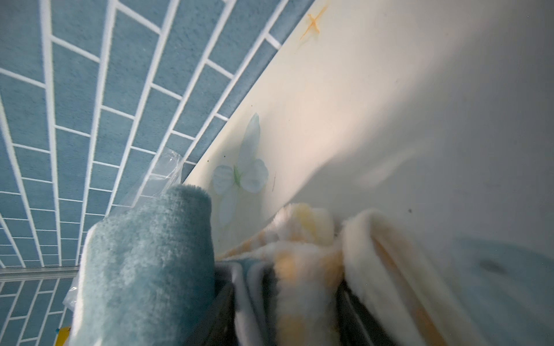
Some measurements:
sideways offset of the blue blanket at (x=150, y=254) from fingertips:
Left: 7.2 centimetres
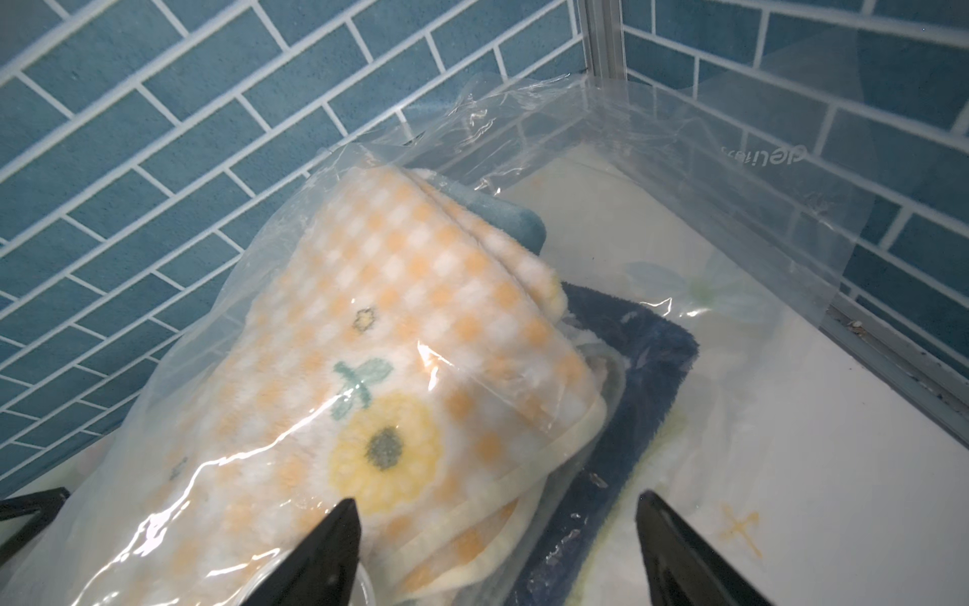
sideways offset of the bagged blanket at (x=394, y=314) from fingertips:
Left: 4.8 centimetres
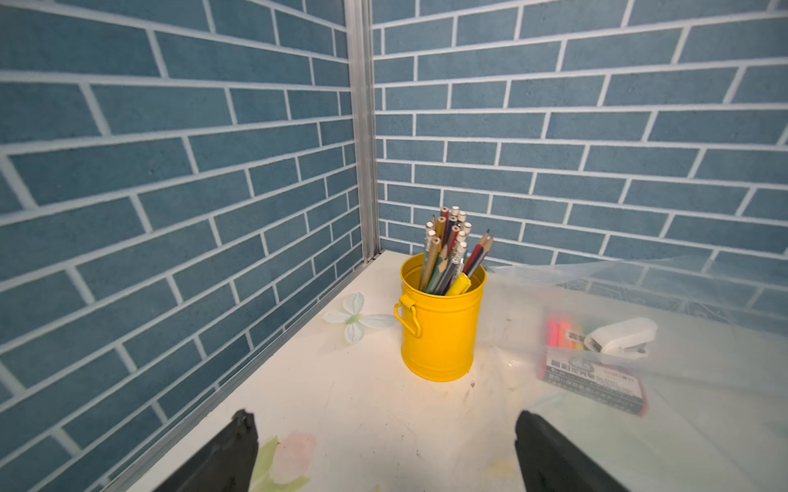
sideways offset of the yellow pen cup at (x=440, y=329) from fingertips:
Right: 5.5 centimetres
